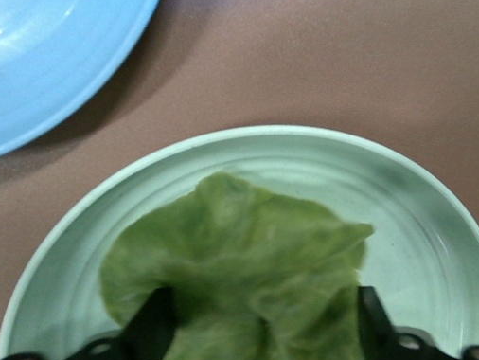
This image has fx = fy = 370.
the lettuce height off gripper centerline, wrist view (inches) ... up: 1.0
